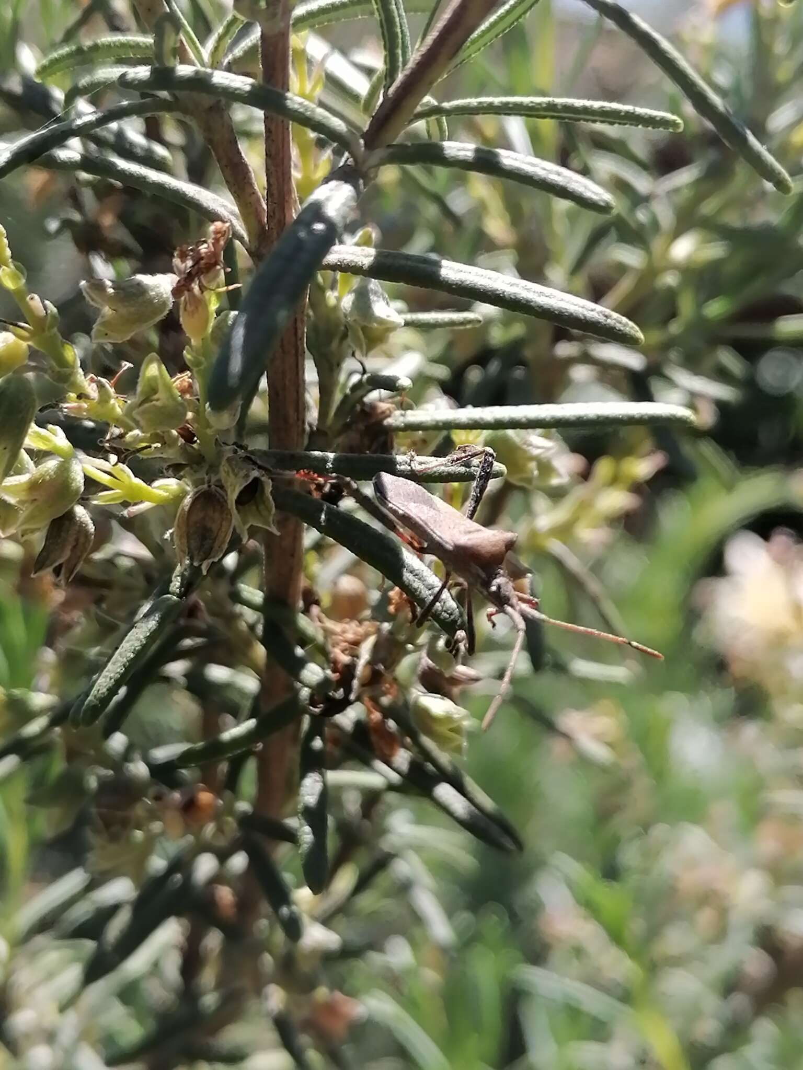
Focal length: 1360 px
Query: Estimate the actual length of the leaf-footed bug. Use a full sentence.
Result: At full length, the leaf-footed bug measures close to 0.9 in.
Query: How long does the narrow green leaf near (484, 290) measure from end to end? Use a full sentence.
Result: The true length of the narrow green leaf near (484, 290), not its pixel size, is 0.9 in.
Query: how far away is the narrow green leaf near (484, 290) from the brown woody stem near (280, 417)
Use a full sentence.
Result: distance from the brown woody stem near (280, 417) to the narrow green leaf near (484, 290) is roughly 0.7 in
